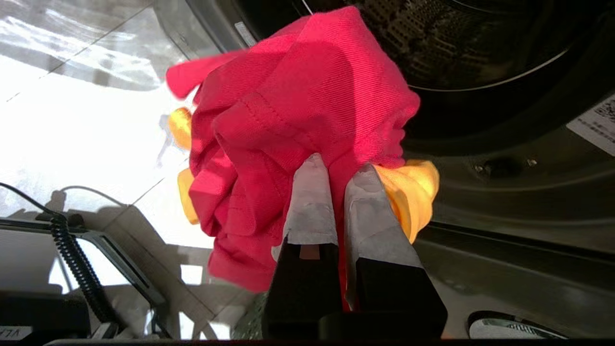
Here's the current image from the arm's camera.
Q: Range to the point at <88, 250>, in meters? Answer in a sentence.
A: In camera coordinates, the point at <88, 250> has a depth of 0.495 m.
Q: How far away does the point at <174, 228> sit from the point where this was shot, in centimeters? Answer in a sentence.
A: From the lens, the point at <174, 228> is about 75.0 cm away.
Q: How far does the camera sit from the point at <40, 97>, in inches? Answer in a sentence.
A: Relative to the camera, the point at <40, 97> sits at a depth of 27.1 in.
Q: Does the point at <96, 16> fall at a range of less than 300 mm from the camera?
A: Nope.
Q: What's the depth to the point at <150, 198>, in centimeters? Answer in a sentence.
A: The estimated depth of the point at <150, 198> from the camera is 74.2 cm.
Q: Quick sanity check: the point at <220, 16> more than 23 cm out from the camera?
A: Yep.
